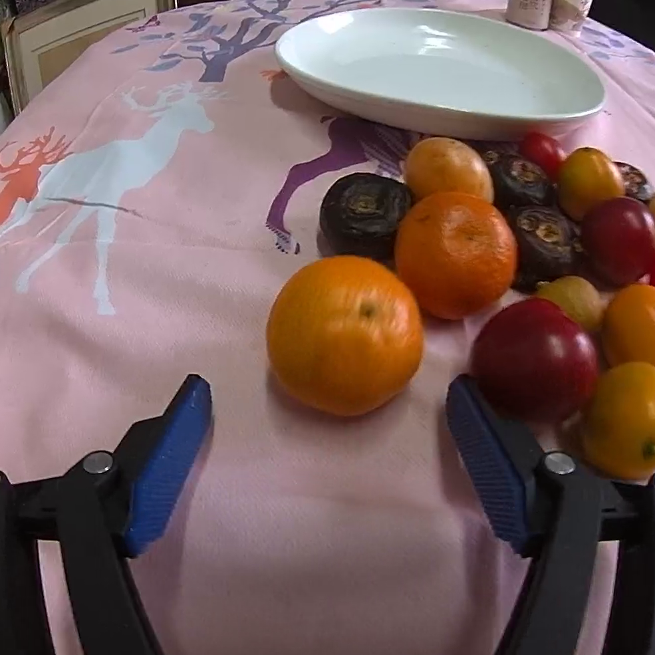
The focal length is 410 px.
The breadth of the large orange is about 44mm.
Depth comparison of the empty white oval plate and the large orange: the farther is the empty white oval plate.
